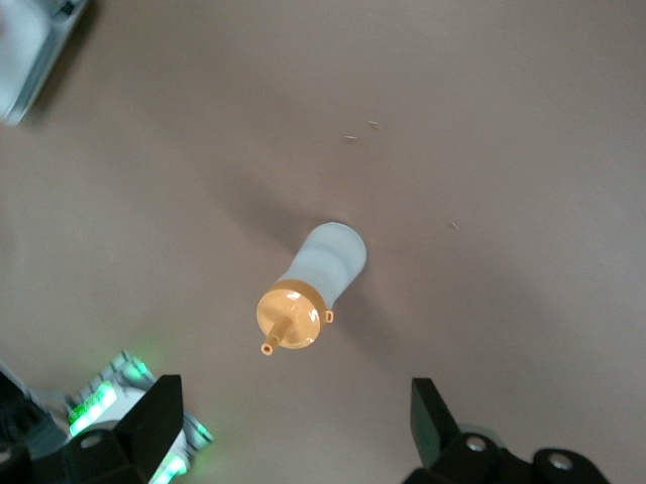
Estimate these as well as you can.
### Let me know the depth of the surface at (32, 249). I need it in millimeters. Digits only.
576

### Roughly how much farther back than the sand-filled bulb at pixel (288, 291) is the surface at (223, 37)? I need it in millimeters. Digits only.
Can't see any sand-filled bulb.

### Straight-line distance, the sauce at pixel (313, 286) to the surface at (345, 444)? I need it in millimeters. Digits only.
359

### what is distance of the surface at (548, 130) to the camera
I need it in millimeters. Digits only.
350

